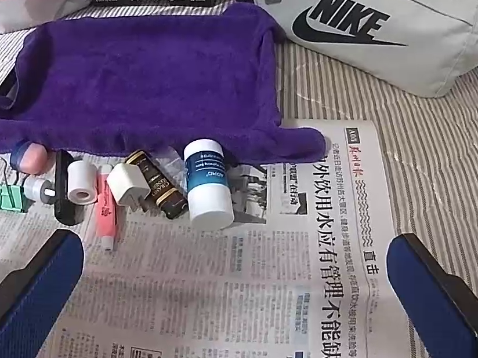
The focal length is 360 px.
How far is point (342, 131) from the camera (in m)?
0.36
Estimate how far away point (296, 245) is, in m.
0.29
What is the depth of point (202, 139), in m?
0.32
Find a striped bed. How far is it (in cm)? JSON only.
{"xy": [460, 155], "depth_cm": 35.2}
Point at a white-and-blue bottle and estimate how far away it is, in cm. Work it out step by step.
Position in the image: (207, 182)
Opposite edges: (201, 139), (213, 231)
Size in pixels = √((213 - 201)² + (231 - 139)²) = 93 px
Physical size ≈ 8.2 cm
Depth = focal length × physical size / size in pixels = 360 × 8.2 / 93 = 31.7 cm
